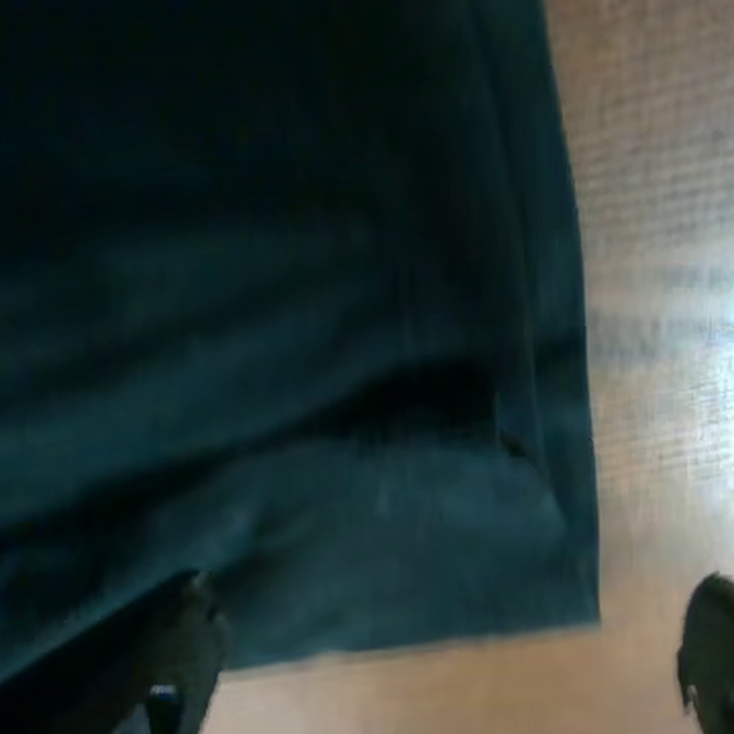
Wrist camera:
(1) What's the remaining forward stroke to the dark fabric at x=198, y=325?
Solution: 4.5 centimetres
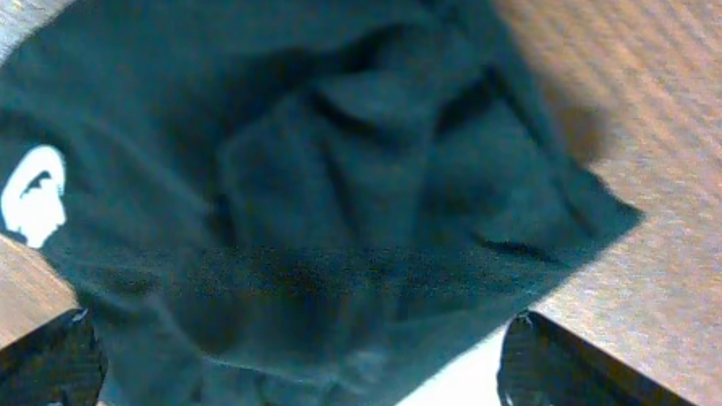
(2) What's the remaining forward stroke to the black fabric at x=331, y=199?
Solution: 5.2 centimetres
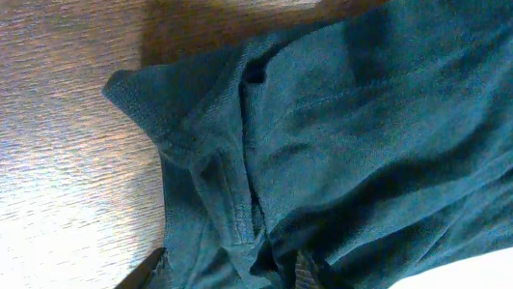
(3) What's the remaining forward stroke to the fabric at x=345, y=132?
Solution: 5.9 centimetres
